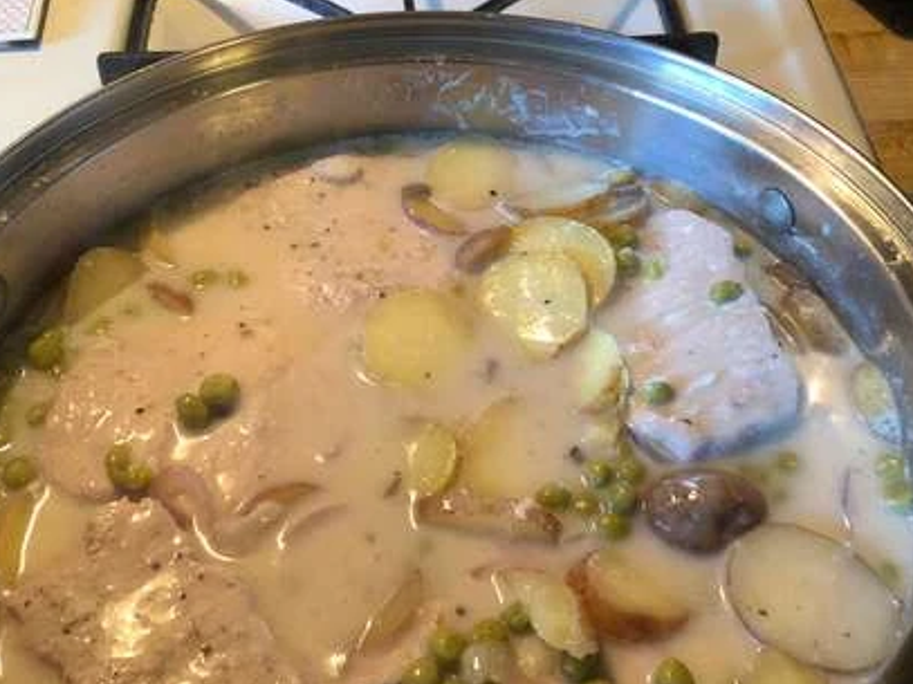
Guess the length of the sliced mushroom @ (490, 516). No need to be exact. 4 centimeters.
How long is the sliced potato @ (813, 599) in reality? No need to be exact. 5 centimeters.
